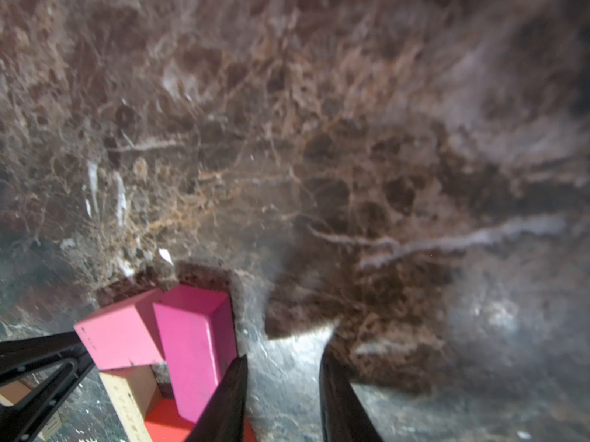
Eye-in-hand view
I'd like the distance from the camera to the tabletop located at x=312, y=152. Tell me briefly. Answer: The range from the camera to the tabletop located at x=312, y=152 is 7.5 cm.
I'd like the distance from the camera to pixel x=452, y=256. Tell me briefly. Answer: The range from the camera to pixel x=452, y=256 is 7.1 cm.
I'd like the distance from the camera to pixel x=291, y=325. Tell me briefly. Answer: The range from the camera to pixel x=291, y=325 is 9.6 cm.
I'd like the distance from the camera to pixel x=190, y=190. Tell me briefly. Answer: The range from the camera to pixel x=190, y=190 is 9.4 cm.
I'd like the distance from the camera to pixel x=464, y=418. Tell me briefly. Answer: The range from the camera to pixel x=464, y=418 is 8.3 cm.
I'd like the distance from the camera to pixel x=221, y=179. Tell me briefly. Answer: The range from the camera to pixel x=221, y=179 is 8.8 cm.
